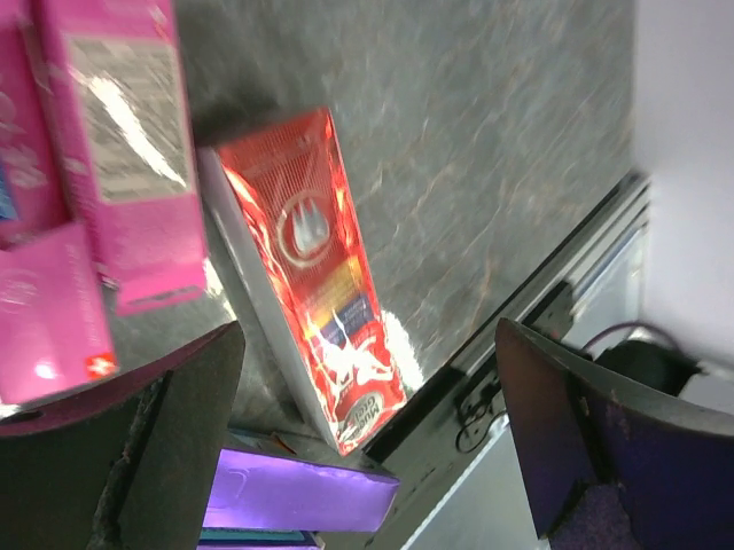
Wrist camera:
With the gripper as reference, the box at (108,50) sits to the left.
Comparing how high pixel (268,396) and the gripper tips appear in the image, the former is lower.
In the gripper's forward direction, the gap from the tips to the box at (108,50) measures 70 mm.
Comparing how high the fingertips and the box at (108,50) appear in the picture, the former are lower.
